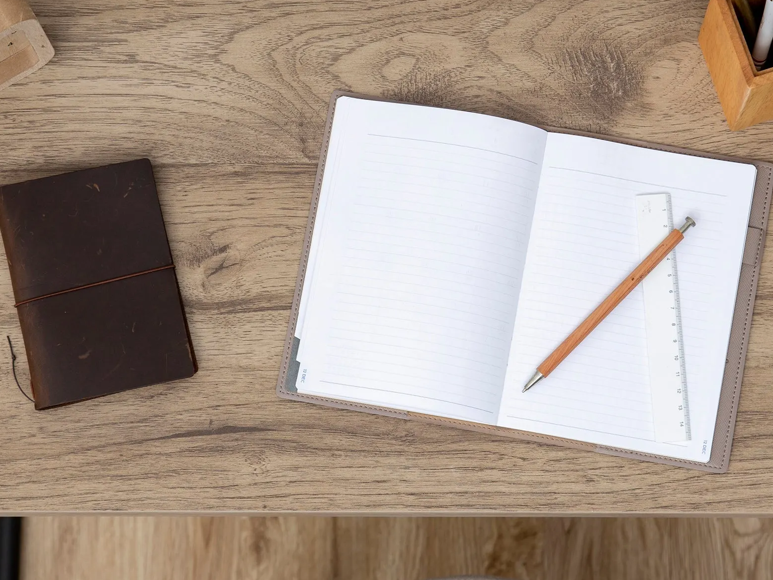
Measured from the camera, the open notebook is 76 centimeters away.
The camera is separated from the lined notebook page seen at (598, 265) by 76 centimeters.
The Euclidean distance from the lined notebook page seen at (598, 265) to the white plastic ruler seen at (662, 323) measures 5 centimeters.
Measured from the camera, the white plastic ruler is 75 centimeters away.
